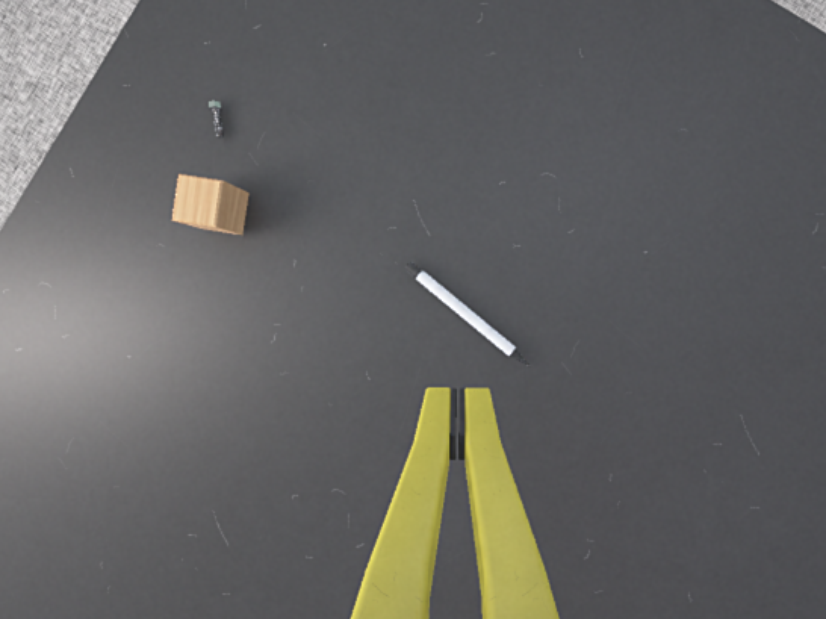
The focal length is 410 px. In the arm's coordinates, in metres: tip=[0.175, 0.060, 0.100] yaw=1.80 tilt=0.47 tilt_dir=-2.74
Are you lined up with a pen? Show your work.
Pen: pixel (465, 312)
Going straight down, the gripper lands at: (475, 357)
Offset right in the picture ~ -0.008 m
Offset up in the picture ~ 0.035 m
Picture right, in the arm's axes = (cos(yaw), sin(yaw)) = (cos(1.80), sin(1.80)) = (-0.227, 0.974)
Picture up, in the arm's axes = (-sin(yaw), cos(yaw)) = (-0.974, -0.227)
Move = offset right * picture right + offset up * picture up = -0.008 * (-0.227, 0.974) + 0.035 * (-0.974, -0.227) = (-0.032, -0.016) m
New position = tip + move = (0.175, 0.060) + (-0.032, -0.016) = (0.143, 0.044) m
Distance to move = sqrt((-0.032)**2 + (-0.016)**2) = 0.036 m
Lined up (within 0.02 m)? 0.036 >= 0.02, so no
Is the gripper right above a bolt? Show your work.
Bolt: pixel (217, 117)
Going straight down, the gripper lands at: (475, 357)
Offset right in the picture ~ -0.200 m
Offset up in the picture ~ 0.182 m
Picture right, in the arm's axes = (cos(yaw), sin(yaw)) = (cos(1.80), sin(1.80)) = (-0.227, 0.974)
Picture up, in the arm's axes = (-sin(yaw), cos(yaw)) = (-0.974, -0.227)
Move = offset right * picture right + offset up * picture up = -0.200 * (-0.227, 0.974) + 0.182 * (-0.974, -0.227) = (-0.132, -0.236) m
New position = tip + move = (0.175, 0.060) + (-0.132, -0.236) = (0.043, -0.176) m
Distance to move = sqrt((-0.132)**2 + (-0.236)**2) = 0.270 m
Lined up (within 0.02 m)? 0.270 >= 0.02, so no
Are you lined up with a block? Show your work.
Block: pixel (209, 205)
Going straight down, the gripper lands at: (475, 357)
Offset right in the picture ~ -0.186 m
Offset up in the picture ~ 0.108 m
Picture right, in the arm's axes = (cos(yaw), sin(yaw)) = (cos(1.80), sin(1.80)) = (-0.227, 0.974)
Picture up, in the arm's axes = (-sin(yaw), cos(yaw)) = (-0.974, -0.227)
Move = offset right * picture right + offset up * picture up = -0.186 * (-0.227, 0.974) + 0.108 * (-0.974, -0.227) = (-0.063, -0.206) m
New position = tip + move = (0.175, 0.060) + (-0.063, -0.206) = (0.112, -0.146) m
Distance to move = sqrt((-0.063)**2 + (-0.206)**2) = 0.215 m
Lined up (within 0.02 m)? 0.215 >= 0.02, so no
